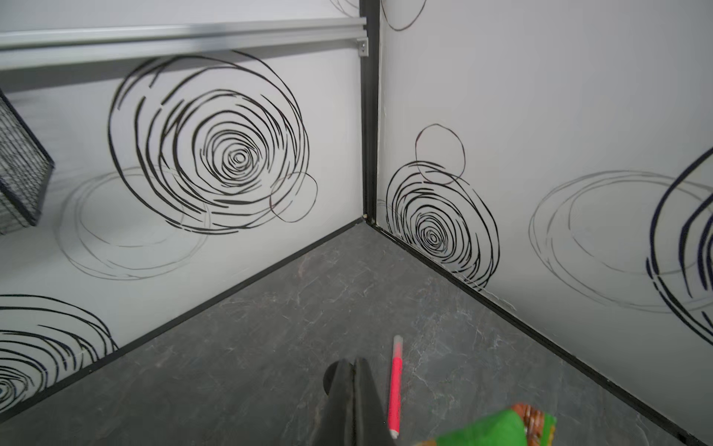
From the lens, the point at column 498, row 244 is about 477 mm away.
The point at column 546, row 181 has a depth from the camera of 376 mm.
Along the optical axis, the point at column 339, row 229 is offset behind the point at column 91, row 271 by 299 mm.
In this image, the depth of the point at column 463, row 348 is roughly 415 mm.
